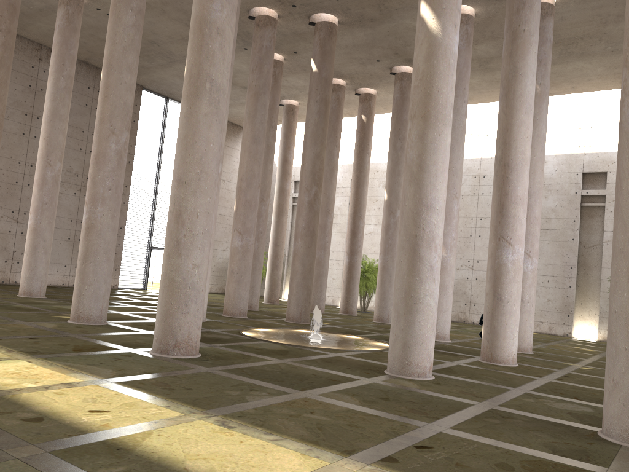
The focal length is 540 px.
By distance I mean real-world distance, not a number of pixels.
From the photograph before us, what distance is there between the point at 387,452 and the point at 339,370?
437cm

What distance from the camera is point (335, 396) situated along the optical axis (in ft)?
24.2

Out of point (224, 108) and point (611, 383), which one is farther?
point (224, 108)

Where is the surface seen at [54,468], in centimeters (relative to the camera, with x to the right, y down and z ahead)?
(-191, 170, 400)

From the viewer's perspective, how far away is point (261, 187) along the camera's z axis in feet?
72.2

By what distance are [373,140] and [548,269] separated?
38.6 ft

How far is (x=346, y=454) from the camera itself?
16.3 feet

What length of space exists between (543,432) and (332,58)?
1501 centimetres

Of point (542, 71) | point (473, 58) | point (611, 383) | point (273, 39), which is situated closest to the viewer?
point (611, 383)

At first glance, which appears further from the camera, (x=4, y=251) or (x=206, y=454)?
(x=4, y=251)

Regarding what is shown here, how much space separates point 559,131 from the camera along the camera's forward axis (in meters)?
25.2

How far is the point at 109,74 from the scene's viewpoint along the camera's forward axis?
41.9 feet

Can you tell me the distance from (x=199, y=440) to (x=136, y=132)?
25.4 m

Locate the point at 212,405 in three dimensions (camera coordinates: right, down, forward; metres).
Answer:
(-1.16, 1.94, 6.23)

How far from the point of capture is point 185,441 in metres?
4.89

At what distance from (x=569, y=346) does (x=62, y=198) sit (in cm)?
2193

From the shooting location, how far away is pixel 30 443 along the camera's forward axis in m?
4.46

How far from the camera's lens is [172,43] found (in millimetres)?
22321

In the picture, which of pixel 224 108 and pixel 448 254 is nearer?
pixel 224 108

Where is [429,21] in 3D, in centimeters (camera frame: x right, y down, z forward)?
(208, -389, 990)

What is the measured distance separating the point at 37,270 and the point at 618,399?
17202 millimetres

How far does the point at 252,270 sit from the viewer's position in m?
21.8

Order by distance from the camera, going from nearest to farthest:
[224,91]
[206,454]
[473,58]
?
1. [206,454]
2. [224,91]
3. [473,58]
